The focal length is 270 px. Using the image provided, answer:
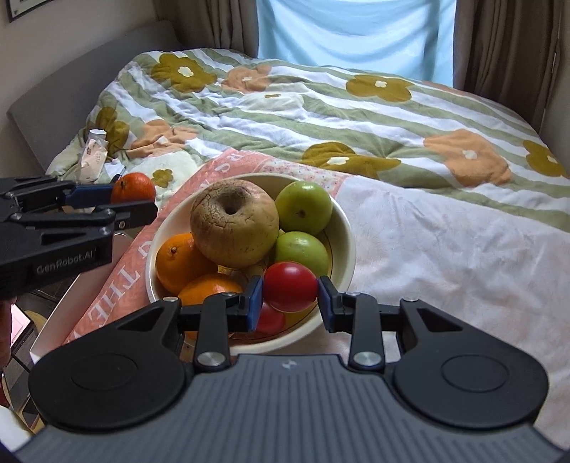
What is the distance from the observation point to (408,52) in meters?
1.102

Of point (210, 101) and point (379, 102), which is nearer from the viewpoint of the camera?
point (379, 102)

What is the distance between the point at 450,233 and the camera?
0.254m

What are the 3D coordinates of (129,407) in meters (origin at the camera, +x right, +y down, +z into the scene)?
(-0.031, 0.037, 0.035)

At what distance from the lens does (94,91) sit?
866 millimetres

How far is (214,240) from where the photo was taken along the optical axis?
18.6 cm

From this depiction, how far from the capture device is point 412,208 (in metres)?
0.286

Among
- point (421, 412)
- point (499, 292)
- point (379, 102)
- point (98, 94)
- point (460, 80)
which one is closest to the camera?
point (421, 412)

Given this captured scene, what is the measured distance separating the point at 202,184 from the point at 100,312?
0.676 feet

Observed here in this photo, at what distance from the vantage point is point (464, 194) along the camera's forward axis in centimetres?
54.6

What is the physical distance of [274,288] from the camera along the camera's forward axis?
0.433 feet

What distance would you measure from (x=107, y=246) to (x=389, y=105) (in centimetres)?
91.7

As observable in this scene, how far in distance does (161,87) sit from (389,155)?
3.070ft

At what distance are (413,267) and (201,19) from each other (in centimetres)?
159.8

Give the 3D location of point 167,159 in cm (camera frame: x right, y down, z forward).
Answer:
(-35.0, -17.7, 70.1)

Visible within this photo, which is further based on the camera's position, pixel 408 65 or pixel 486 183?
pixel 408 65

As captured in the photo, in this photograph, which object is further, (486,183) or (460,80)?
(460,80)

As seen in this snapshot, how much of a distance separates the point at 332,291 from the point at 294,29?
1.573 meters

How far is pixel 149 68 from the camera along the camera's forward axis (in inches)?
36.22

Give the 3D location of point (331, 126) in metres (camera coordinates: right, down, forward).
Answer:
(0.132, -0.280, 0.759)

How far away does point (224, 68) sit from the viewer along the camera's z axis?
1.144 metres

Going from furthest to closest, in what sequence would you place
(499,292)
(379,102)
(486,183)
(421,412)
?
(379,102) → (486,183) → (499,292) → (421,412)

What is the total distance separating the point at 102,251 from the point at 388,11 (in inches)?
59.57
